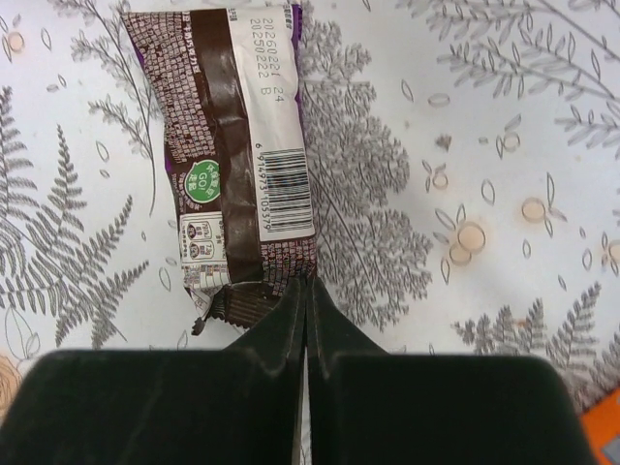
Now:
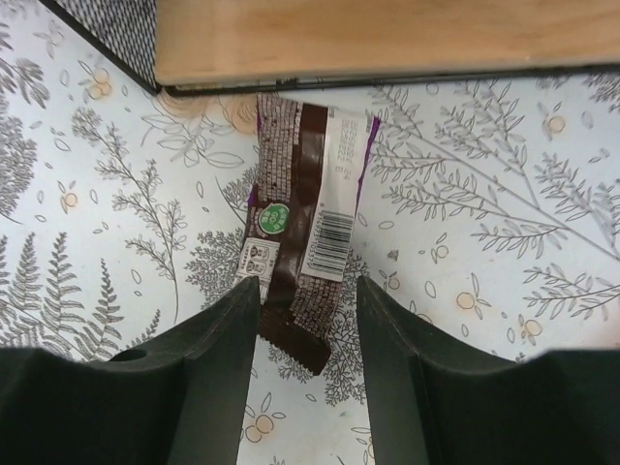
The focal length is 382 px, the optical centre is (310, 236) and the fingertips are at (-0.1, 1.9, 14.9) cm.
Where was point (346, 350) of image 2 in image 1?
[368, 262]
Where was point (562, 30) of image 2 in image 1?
out of view
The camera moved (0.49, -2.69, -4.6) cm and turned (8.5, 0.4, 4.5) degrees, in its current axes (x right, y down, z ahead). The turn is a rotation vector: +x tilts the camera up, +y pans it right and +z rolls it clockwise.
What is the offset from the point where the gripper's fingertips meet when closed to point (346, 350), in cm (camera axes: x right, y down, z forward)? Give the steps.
Same point in image 1: (368, 262)
Lens distortion: small
Corrected for the turn = (368, 262) rotated by (-8.5, -0.4, -4.5) degrees = (371, 315)
Disparity in y = 315 - 350 = -35 px
Pixels from centre = 315 - 236 = 79 px
Depth = (focal length × move down - pixels from centre × move ahead) / disparity = (382 × (-2.69) - 79 × (-4.6)) / (-35) = (-1027.58 - (-363.4)) / (-35) = -664.18 / (-35) = 19.0 cm
Right of the camera = (x - centre x) × depth / focal length = (346 - 310) × 19.0 / 382 = 1.8 cm
Down from the camera = (y - centre y) × depth / focal length = (350 - 236) × 19.0 / 382 = 5.7 cm
From the fingertips = (right, down, depth) - fingertips = (1.8, 5.7, 19.0) - (-0.1, 1.9, 14.9) = (1.9, 3.8, 4.1) cm
Between the fingers? no
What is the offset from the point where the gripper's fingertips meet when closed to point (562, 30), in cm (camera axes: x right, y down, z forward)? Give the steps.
Same point in image 1: out of view, so can't triangulate
Depth by eye ≈ 17.1 cm
Right of the camera ≈ 11.5 cm
Down from the camera ≈ -9.4 cm
From the fingertips = (right, down, depth) - fingertips = (11.5, -9.4, 17.1) - (-0.1, 1.9, 14.9) = (11.6, -11.3, 2.2) cm
Between the fingers? no
